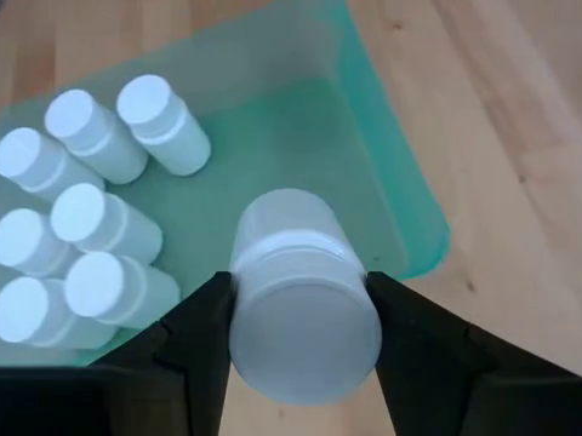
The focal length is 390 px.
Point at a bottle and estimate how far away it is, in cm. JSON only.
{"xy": [154, 113], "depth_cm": 23.6}
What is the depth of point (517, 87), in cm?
26.2
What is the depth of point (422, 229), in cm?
24.5
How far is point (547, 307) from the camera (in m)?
0.215
